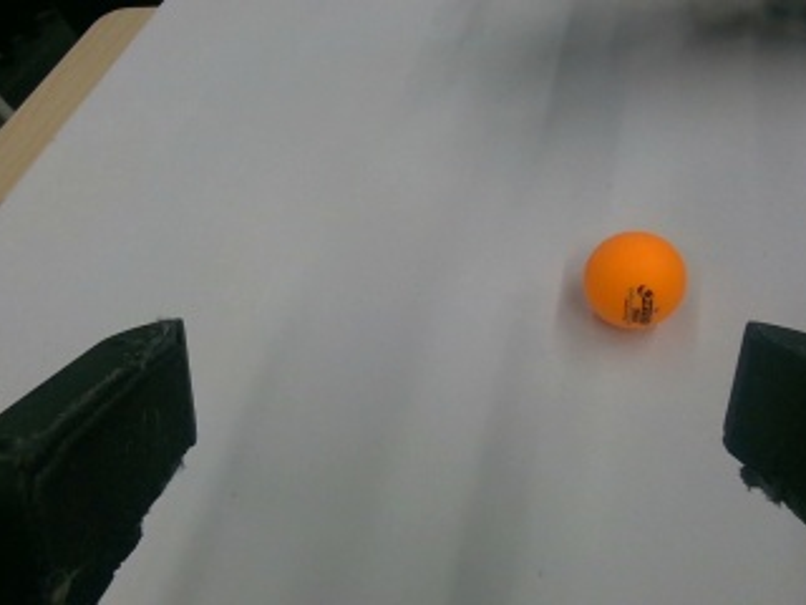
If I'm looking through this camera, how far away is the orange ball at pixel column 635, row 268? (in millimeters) 211
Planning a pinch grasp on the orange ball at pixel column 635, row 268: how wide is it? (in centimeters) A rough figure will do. 4
